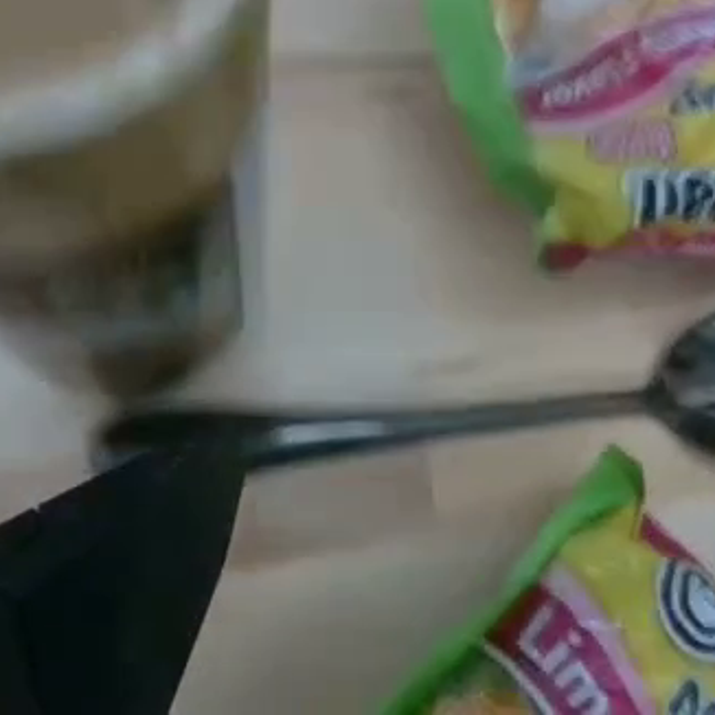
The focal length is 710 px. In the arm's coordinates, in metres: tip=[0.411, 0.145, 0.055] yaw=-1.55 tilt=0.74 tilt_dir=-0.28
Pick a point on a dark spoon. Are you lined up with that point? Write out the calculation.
Dark spoon: pixel (608, 404)
Where the gripper would land, going straight down: (411, 498)
Error right in the image ≈ 0.053 m
Error up in the image ≈ 0.026 m
Image right, in the arm's axes = (cos(yaw), sin(yaw)) = (cos(-1.55), sin(-1.55)) = (0.021, -1.000)
Image up, in the arm's axes = (-sin(yaw), cos(yaw)) = (1.000, 0.021)
Move = error right · image right + error up · image up = 0.053 · (0.021, -1.000) + 0.026 · (1.000, 0.021) = (0.027, -0.052) m
Target = tip + move = (0.411, 0.145) + (0.027, -0.052) = (0.438, 0.093) m
Length of the move = √(0.027² + (-0.052)²) = 0.059 m
Lined up (within 0.02 m)? 0.059 ≥ 0.02, so no
